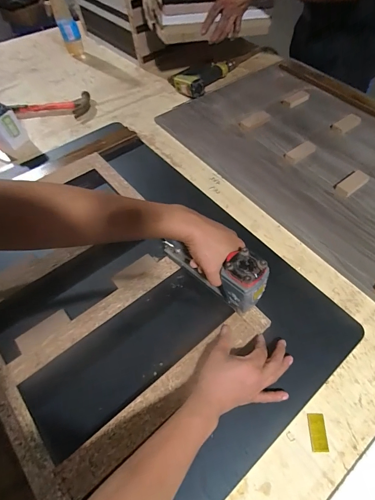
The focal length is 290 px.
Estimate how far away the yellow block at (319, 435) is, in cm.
42.6
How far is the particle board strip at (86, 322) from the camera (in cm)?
48.3
